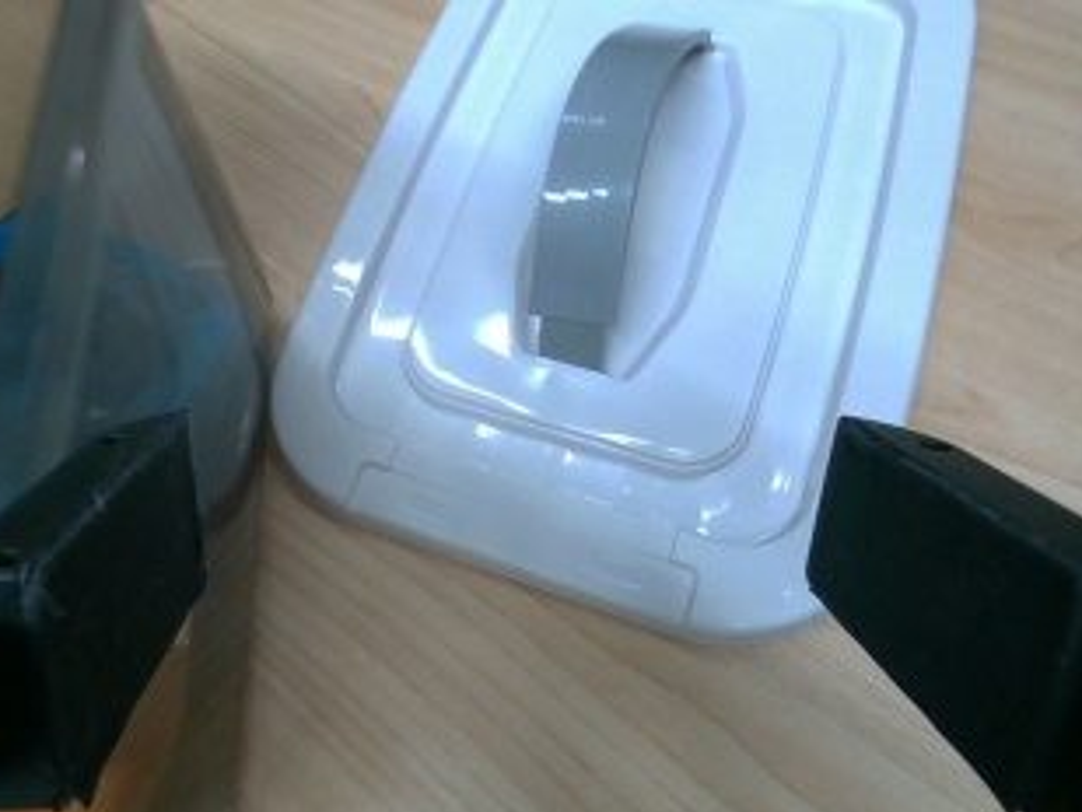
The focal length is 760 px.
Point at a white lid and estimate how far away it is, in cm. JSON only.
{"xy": [614, 481], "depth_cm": 20.2}
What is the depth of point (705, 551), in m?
0.192
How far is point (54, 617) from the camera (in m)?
0.065
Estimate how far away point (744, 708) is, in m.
0.186
